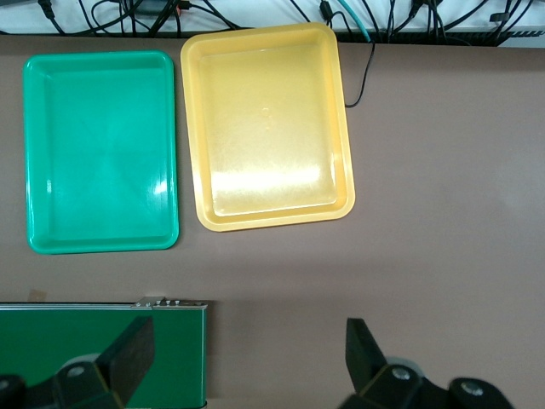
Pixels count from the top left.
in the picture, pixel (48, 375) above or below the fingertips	below
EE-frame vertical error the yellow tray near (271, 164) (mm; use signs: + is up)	84
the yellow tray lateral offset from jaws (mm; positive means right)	9
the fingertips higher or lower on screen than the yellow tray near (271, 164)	lower
